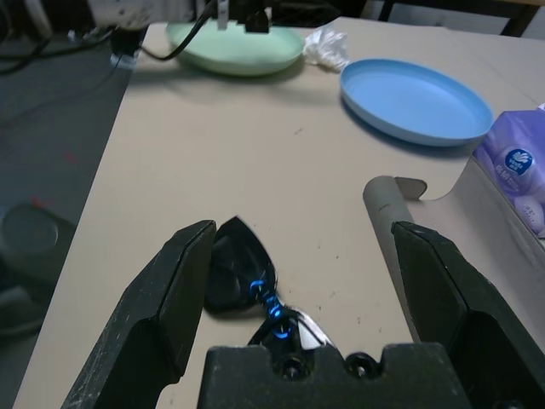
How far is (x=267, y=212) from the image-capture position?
25.7 cm

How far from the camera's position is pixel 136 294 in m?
0.083

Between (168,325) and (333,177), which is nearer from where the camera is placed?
(168,325)

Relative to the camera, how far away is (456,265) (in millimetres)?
89

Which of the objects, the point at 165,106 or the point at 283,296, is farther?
the point at 165,106

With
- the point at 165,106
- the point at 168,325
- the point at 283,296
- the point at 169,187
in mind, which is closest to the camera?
the point at 168,325

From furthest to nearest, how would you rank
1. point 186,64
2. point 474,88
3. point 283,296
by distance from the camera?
point 474,88
point 186,64
point 283,296

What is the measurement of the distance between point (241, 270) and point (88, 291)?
0.089 meters

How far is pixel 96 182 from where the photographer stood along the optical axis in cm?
24.9

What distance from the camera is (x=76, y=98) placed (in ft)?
4.827

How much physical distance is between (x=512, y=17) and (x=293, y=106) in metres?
1.259

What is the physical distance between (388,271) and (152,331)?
0.193 meters

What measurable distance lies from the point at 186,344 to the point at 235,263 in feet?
0.352

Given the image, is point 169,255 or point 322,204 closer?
point 169,255

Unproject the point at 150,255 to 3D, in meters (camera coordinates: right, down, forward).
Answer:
(-0.076, 0.034, 0.215)

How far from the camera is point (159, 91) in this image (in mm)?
350

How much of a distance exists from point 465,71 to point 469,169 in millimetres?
376

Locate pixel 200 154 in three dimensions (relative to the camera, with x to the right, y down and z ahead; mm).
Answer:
(-59, -41, 290)

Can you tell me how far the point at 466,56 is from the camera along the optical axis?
60.3 centimetres

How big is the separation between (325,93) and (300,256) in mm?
250

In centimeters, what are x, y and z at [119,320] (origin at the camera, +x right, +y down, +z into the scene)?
(-3.4, 2.7, 7.6)

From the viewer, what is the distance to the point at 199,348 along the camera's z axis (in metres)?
0.180

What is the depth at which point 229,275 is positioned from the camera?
7.77 inches
